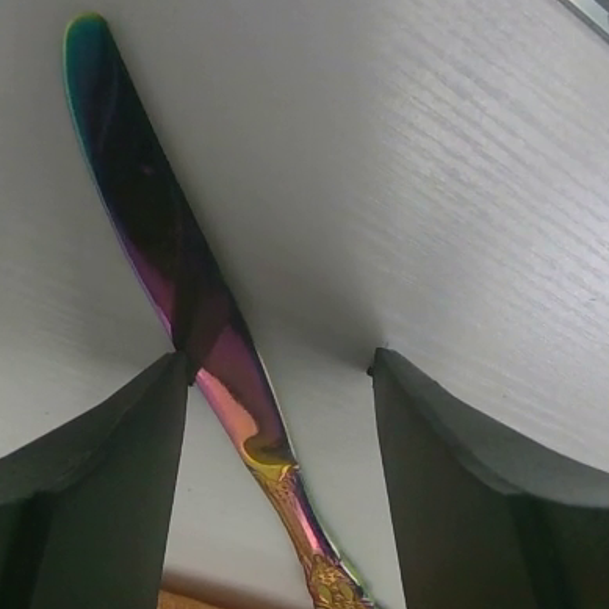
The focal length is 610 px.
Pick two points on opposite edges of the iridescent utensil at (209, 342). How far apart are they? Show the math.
Physical size ≈ 1.6 cm
Edge pixels: (186, 354), (246, 326)
Size in pixels = √((246 - 186)² + (354 - 326)²) = 66 px
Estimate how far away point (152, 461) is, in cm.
10.9
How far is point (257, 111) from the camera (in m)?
0.115
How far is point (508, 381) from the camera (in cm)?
15.5
